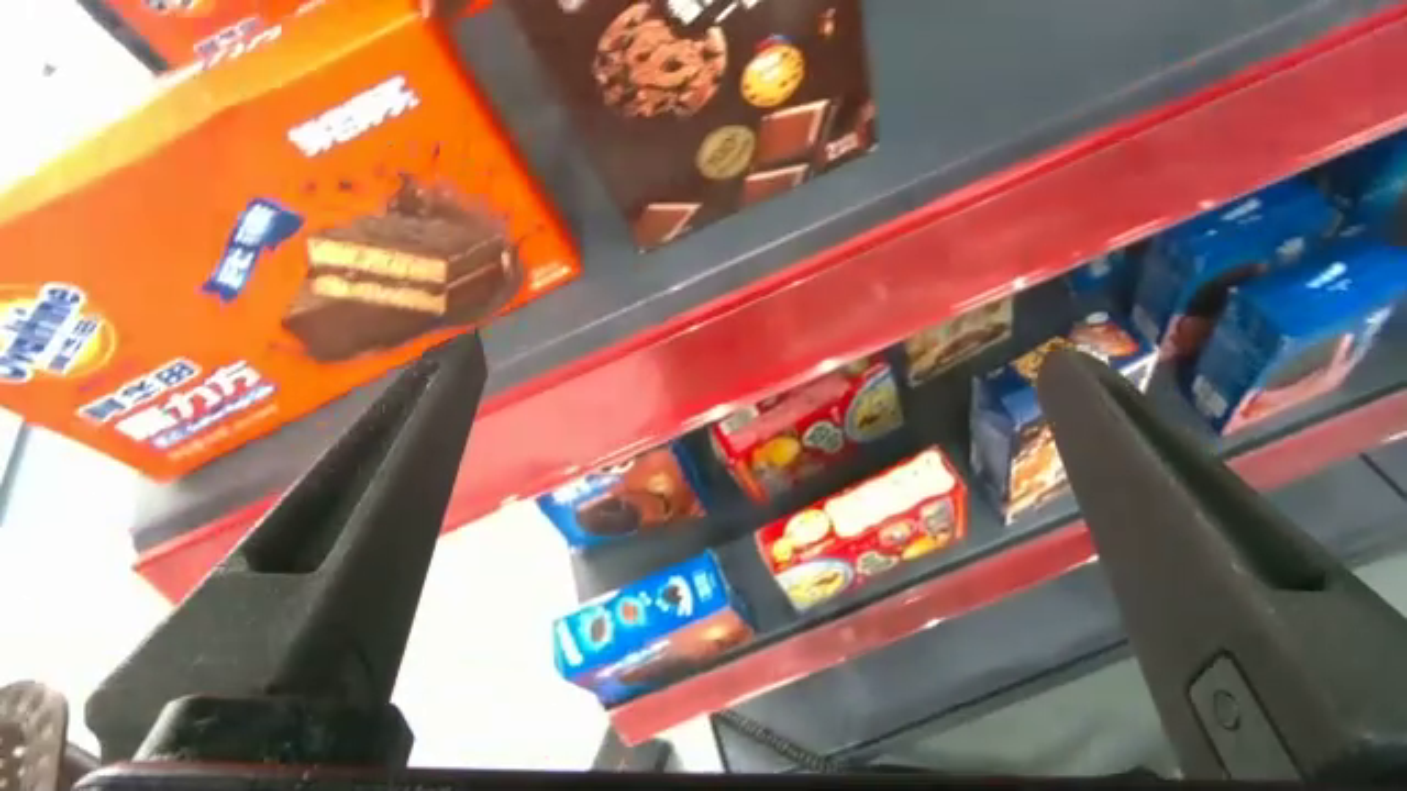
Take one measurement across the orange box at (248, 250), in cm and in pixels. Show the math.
Physical span ≈ 10.2 cm
Edges: (167, 89), (325, 401)
Apparent span = sqrt((325 - 167)^2 + (401 - 89)^2) = 350 px
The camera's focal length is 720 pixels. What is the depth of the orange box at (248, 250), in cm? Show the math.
Depth = focal length * physical span / apparent span = 720 * 10.2 / 350 = 21.0 cm
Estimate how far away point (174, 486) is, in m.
0.249
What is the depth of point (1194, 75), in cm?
21.6
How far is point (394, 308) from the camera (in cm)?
22.9
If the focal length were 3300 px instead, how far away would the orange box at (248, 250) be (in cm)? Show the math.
Depth = focal length * physical span / apparent span = 3300 * 10.2 / 350 = 96.2 cm
